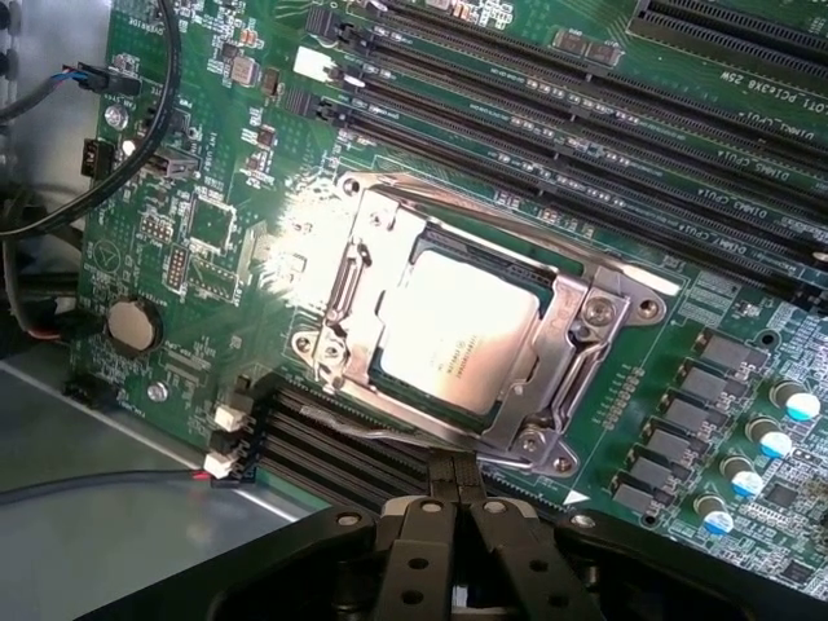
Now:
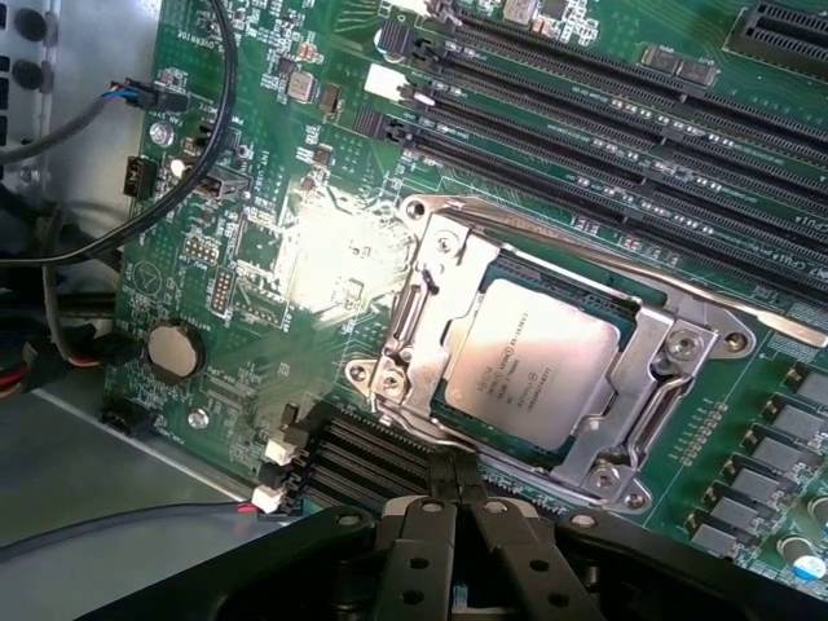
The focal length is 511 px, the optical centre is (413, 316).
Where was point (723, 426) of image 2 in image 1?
[641, 390]
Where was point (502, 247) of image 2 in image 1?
[428, 220]
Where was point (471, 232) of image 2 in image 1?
[400, 206]
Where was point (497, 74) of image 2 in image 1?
[421, 57]
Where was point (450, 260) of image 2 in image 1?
[382, 234]
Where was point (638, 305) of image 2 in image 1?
[555, 275]
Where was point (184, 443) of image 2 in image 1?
[145, 415]
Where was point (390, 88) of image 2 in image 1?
[316, 70]
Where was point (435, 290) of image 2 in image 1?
[369, 262]
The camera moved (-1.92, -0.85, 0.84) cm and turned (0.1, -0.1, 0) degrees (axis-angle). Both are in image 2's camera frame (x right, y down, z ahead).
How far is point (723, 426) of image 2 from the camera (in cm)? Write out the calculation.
In image 1: (641, 390)
Lens distortion: small
Without the rotation = (641, 390) rotated by (-0.1, 0.1, 0) degrees = (642, 391)
Parallax in x = 642 - 723 = -81 px
Pixels from centre = 642 - 413 = 229 px
Depth = (focal length * move right - pixels from centre * move ahead) / parallax = (511 * (-1.92) - 229 * 0.84) / (-81) = (-981.12 - 192.36) / (-81) = -1173.48 / (-81) = 14.5 cm
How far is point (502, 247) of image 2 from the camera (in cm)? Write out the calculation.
In image 1: (428, 220)
Lens distortion: small
Without the rotation = (428, 220) rotated by (-0.1, 0.1, 0) degrees = (429, 221)
Parallax in x = 429 - 502 = -73 px
Pixels from centre = 429 - 413 = 16 px
Depth = (focal length * move right - pixels from centre * move ahead) / parallax = (511 * (-1.92) - 16 * 0.84) / (-73) = (-981.12 - 13.44) / (-73) = -994.56 / (-73) = 13.6 cm
